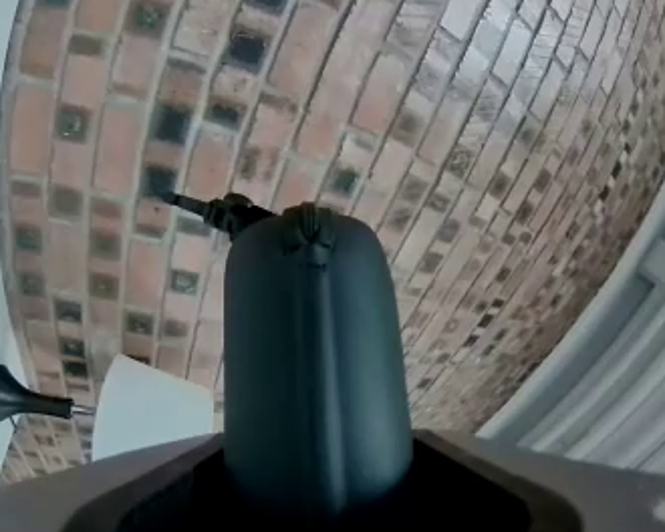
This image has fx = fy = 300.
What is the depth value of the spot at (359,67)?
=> 0.371 m
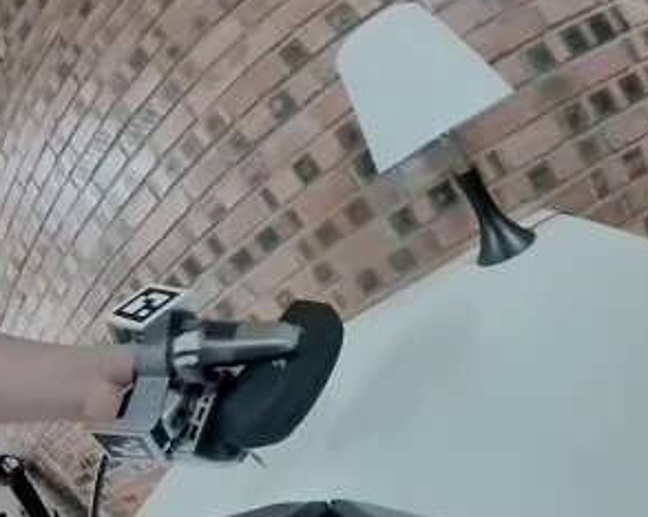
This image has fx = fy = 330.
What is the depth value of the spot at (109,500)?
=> 1.162 m
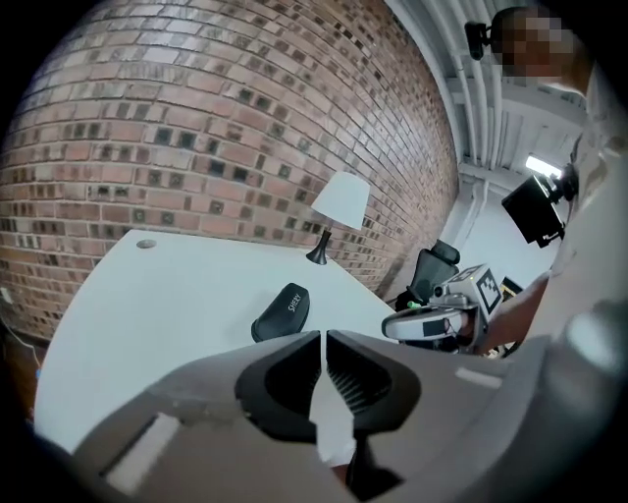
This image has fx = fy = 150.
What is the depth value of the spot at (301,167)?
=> 0.515 m
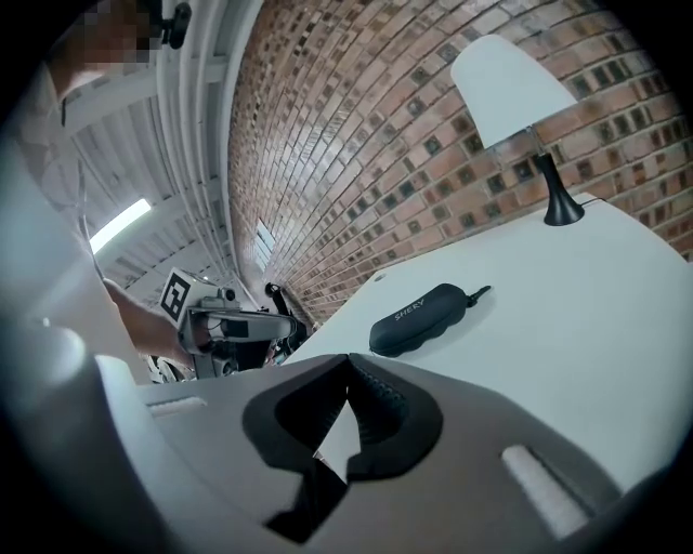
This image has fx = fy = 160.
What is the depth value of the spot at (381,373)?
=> 0.078 m
